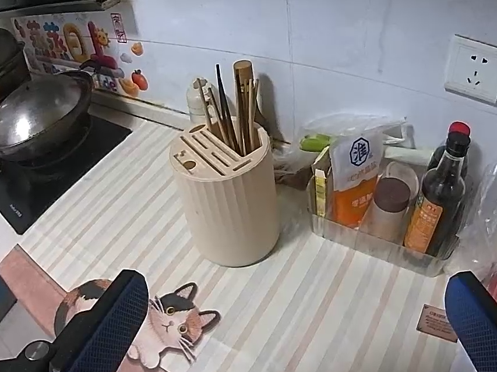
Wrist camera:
**If the image were mistakenly rotated a full 360 degrees, which side of centre would the small brown card seen at (432, 320) land on, left or right?**
right

**If the arm reached for the image centre instead of the small brown card seen at (432, 320), which way would it need to shift to reach the small brown card seen at (432, 320), left or right?**
right

